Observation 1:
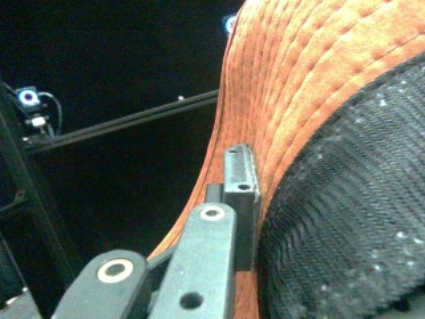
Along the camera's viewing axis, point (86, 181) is 1.29 m out.
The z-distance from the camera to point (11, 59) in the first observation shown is 1.16 m.
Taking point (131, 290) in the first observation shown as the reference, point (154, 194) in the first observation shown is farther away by 1.33 m.
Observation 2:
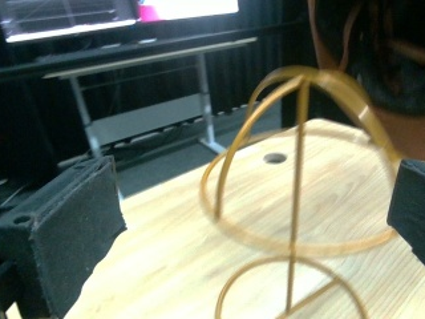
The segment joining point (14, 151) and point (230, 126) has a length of 1.46 m.
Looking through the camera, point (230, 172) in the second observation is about 0.59 m away.
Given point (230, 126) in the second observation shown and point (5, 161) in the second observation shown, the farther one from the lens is point (230, 126) in the second observation shown.
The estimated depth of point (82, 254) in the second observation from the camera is 0.08 m.
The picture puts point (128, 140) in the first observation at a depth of 1.26 m.
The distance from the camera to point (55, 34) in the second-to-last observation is 1.20 m.
